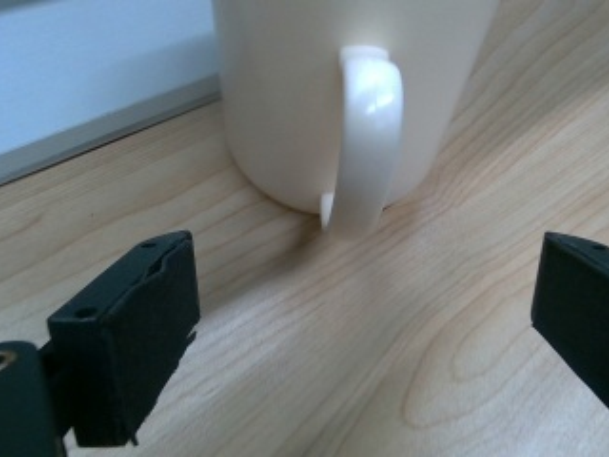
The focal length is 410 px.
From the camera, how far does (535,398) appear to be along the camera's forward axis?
0.127m

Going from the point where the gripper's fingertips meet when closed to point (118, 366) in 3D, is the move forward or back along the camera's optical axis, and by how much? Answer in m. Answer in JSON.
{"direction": "back", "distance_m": 0.048}

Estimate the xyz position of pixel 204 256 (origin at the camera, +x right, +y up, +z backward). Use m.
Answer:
(-0.035, -0.010, -0.146)

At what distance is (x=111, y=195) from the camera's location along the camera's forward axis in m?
0.157

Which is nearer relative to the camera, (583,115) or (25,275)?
(25,275)

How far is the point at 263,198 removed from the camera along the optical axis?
0.160 meters

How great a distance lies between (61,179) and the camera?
0.159 metres

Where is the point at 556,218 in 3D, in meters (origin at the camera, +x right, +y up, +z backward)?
(0.103, 0.004, -0.164)

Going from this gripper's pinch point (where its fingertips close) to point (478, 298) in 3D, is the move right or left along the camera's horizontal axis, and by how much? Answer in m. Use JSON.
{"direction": "right", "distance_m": 0.047}

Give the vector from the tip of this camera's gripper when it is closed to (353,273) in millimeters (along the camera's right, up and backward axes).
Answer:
(2, -8, -33)

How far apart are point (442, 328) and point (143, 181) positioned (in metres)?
0.122

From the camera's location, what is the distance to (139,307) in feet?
0.233

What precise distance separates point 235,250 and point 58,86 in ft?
0.319

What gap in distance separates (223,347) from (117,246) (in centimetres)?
5.3

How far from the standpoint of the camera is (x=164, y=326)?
3.10 inches

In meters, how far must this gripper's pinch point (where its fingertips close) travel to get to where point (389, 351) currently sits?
0.040

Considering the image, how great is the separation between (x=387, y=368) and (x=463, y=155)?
101 millimetres

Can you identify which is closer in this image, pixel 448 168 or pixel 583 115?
pixel 448 168

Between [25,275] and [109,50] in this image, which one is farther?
[109,50]

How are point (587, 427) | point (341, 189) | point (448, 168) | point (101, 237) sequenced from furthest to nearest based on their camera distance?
1. point (448, 168)
2. point (101, 237)
3. point (587, 427)
4. point (341, 189)

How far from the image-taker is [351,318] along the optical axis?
0.451 ft

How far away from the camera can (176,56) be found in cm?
17.8

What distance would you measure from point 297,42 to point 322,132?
0.088 ft

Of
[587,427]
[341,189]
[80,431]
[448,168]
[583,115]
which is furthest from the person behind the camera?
[583,115]

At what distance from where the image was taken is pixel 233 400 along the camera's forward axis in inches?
4.83

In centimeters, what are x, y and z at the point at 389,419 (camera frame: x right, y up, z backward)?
(2.5, -5.7, -12.2)

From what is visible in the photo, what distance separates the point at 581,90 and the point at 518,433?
17.8 centimetres
